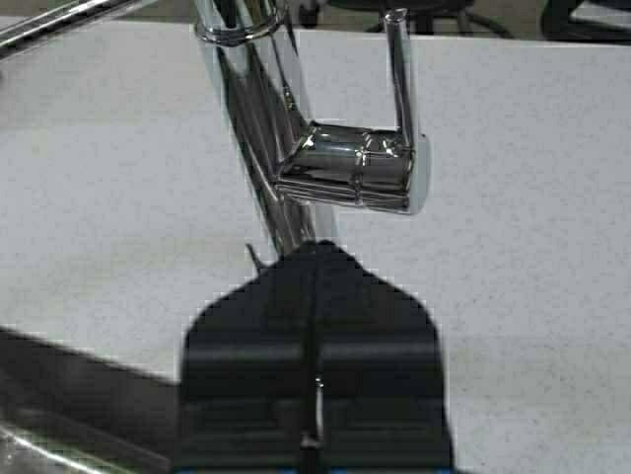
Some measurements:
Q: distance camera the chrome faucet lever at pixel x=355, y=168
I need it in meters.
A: 0.284
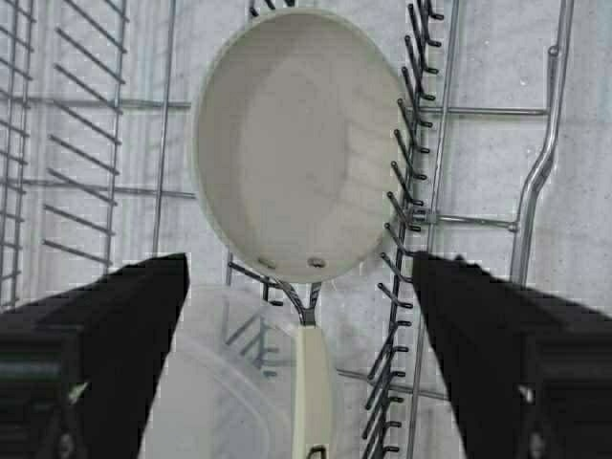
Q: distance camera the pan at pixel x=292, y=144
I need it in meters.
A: 0.414
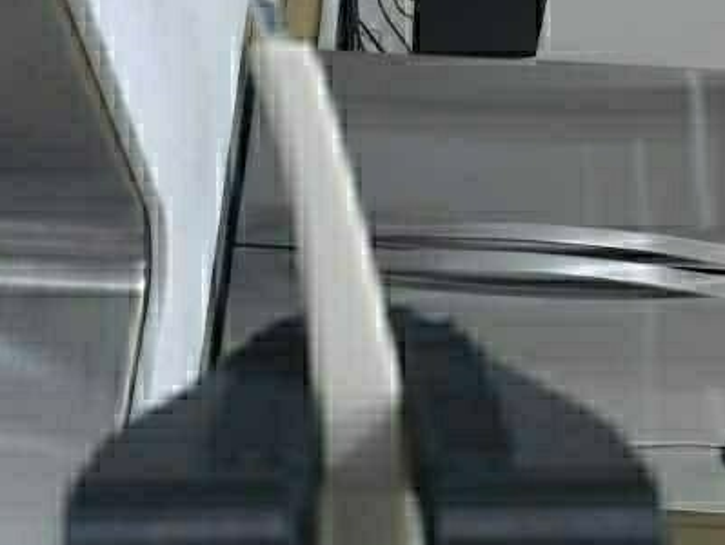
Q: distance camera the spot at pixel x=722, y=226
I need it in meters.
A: 2.191
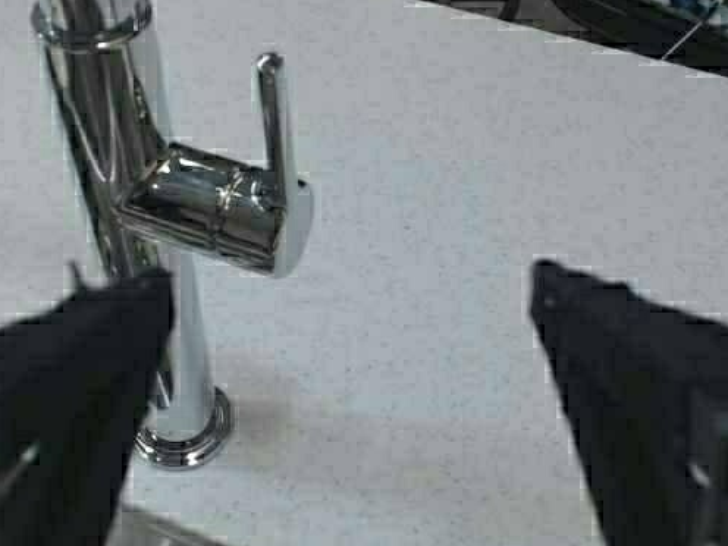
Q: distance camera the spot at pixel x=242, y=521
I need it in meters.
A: 0.460
